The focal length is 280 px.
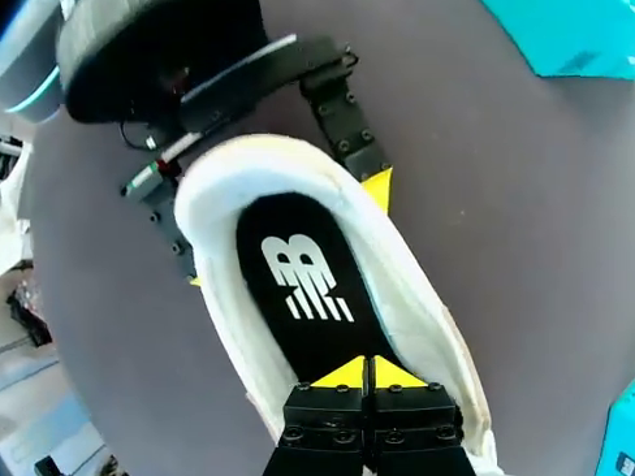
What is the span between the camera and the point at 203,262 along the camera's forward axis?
104mm

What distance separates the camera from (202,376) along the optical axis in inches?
7.45

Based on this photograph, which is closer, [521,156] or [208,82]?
[208,82]

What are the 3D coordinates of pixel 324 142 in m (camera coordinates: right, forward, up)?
(0.003, 0.184, 0.067)

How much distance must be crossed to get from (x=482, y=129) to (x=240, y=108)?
0.175m

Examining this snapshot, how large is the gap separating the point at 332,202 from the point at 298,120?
12.5cm

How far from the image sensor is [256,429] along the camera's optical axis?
184 millimetres

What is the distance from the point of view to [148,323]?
0.643ft

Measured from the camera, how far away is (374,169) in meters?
0.124

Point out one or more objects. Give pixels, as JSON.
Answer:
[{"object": "insole", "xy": [306, 278]}]

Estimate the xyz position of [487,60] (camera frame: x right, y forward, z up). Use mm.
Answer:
(141, 173, 167)

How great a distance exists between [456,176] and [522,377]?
180mm

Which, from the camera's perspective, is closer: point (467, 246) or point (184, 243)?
point (184, 243)

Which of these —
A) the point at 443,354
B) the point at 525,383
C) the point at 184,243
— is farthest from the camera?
the point at 525,383

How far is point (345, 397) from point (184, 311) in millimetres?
162

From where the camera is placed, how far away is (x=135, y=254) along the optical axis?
199mm

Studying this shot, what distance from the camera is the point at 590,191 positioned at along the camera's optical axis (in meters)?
0.158

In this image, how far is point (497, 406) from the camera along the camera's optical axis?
162 mm
